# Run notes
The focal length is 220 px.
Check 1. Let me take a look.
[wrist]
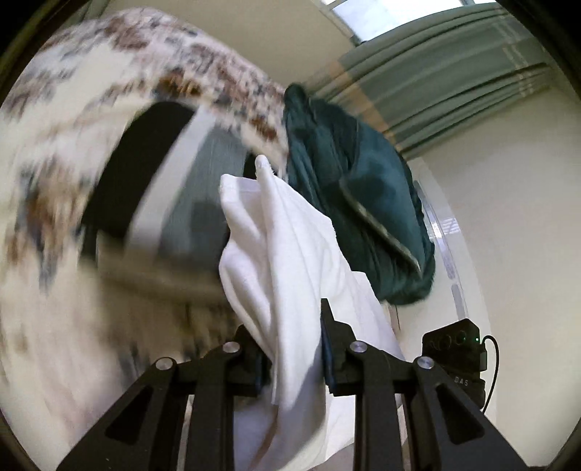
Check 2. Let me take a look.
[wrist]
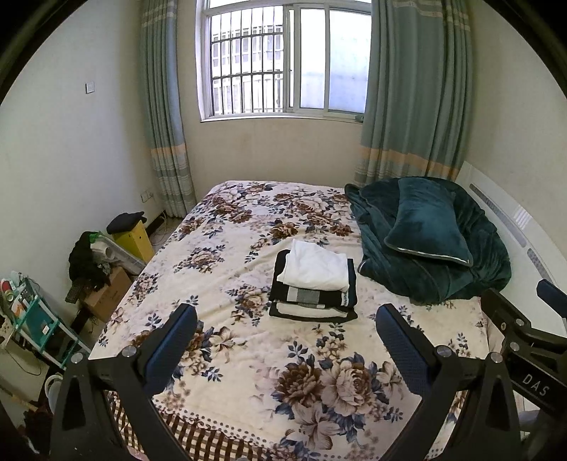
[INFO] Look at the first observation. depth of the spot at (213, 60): 22.9 in.
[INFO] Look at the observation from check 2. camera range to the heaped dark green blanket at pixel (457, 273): 27.5 in.
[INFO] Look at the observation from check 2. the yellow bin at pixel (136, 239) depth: 50.9 in.
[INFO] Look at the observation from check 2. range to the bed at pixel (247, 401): 18.9 in.
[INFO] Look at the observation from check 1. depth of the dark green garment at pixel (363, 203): 21.7 in.
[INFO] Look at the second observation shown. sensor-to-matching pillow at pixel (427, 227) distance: 30.8 in.
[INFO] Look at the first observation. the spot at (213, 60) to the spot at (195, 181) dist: 28.7 in.
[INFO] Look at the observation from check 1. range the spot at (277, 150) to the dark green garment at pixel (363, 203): 12.5 in.
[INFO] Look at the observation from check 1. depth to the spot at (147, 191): 7.8 in.
